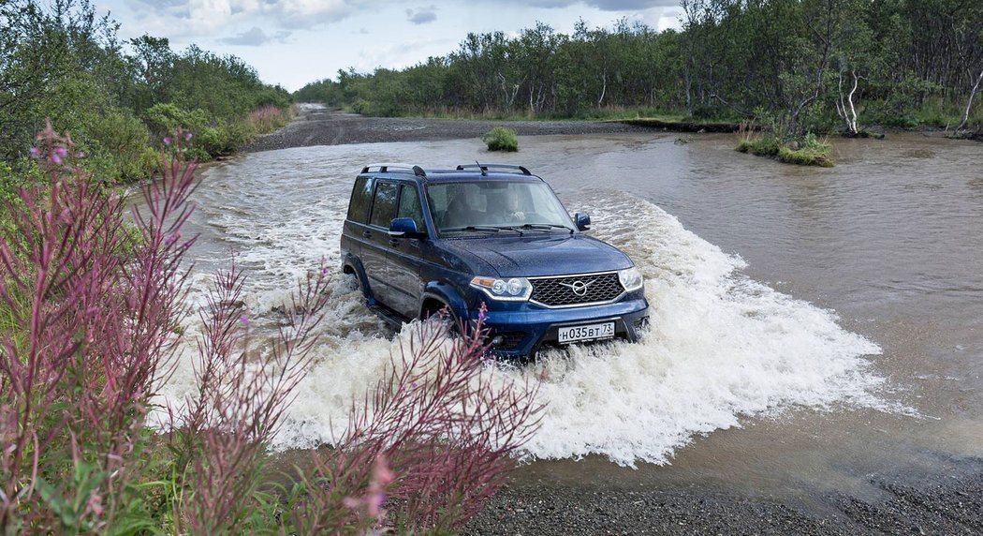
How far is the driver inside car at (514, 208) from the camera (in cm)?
792.2
